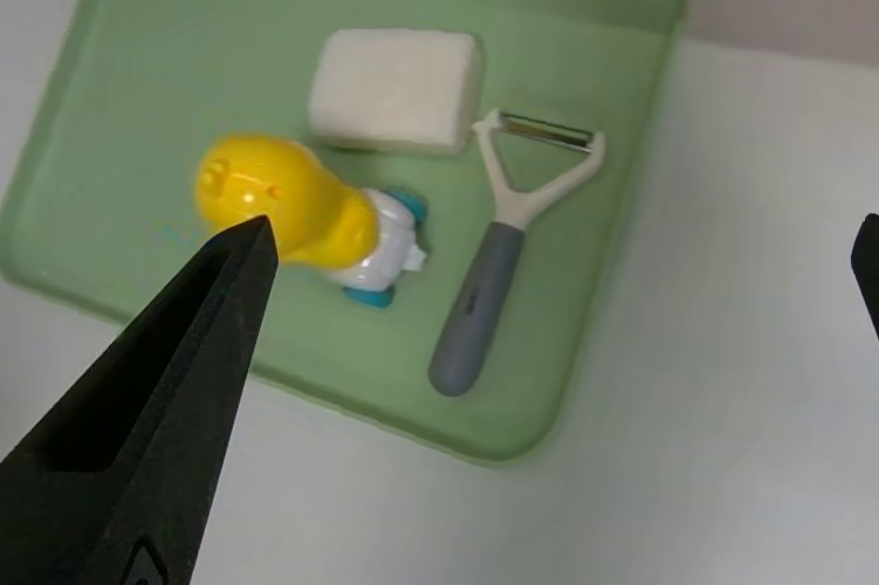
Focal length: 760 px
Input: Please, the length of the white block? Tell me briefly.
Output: 3.5 inches, roughly.
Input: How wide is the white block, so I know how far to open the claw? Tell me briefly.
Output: Maybe 2.4 inches.
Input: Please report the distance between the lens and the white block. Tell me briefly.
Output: Looks like 15.0 inches.
